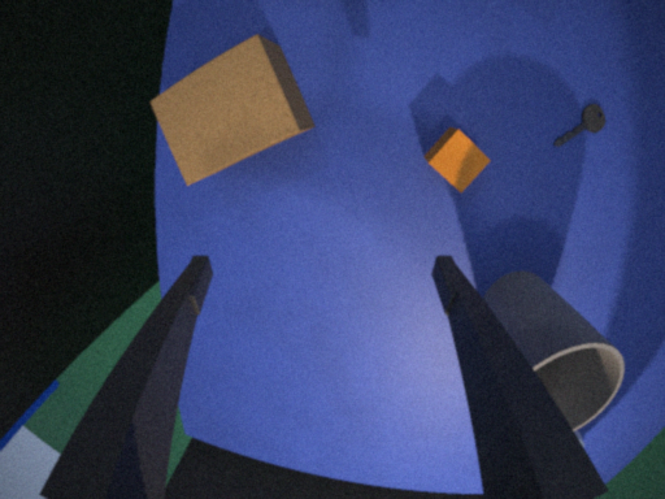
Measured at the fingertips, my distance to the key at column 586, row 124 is 22.1 centimeters.
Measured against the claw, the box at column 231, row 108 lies left.
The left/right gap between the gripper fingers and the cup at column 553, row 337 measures 12.8 centimeters to the right.
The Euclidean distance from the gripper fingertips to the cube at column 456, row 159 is 11.2 centimeters.
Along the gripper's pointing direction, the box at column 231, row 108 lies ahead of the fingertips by 8.3 centimeters.
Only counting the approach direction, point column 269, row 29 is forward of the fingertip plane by 14.2 centimeters.
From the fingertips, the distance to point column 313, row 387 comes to 22.5 centimeters.
